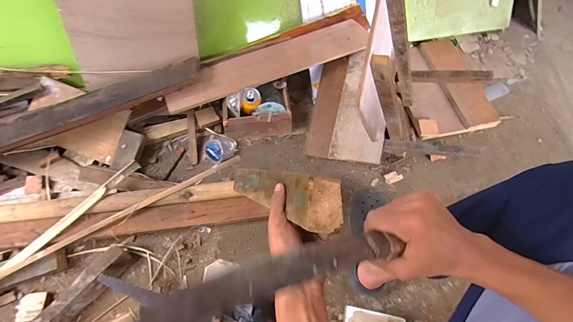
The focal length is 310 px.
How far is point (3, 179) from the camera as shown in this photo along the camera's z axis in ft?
2.86

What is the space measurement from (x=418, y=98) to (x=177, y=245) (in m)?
0.88

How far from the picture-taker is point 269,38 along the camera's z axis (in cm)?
92.3

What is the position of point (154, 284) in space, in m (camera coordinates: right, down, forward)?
(-0.333, 0.311, 0.775)

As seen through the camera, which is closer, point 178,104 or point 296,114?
point 178,104

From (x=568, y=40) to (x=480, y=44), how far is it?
343 millimetres

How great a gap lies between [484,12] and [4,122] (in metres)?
1.48

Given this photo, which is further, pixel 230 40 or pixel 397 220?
pixel 230 40

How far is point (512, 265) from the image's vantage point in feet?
1.02

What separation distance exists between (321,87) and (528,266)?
751 millimetres

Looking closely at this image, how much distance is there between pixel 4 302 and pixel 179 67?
28.65 inches

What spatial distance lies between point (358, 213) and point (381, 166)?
0.674ft

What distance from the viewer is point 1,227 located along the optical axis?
75.4 cm

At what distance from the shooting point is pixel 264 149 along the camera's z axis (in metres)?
0.95

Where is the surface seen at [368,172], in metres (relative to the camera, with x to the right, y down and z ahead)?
(0.246, 0.034, 0.925)

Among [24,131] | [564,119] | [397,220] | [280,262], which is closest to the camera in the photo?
[280,262]

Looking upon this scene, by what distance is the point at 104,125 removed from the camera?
87.6cm

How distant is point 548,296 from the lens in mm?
296

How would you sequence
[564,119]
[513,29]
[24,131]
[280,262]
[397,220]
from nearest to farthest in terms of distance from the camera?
1. [280,262]
2. [397,220]
3. [24,131]
4. [564,119]
5. [513,29]

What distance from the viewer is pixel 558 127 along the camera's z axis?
39.60 inches

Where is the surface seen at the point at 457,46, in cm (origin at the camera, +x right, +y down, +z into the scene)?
(63.7, -42.5, 114.4)

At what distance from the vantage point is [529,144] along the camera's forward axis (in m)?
0.98

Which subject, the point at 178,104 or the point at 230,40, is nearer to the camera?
the point at 178,104
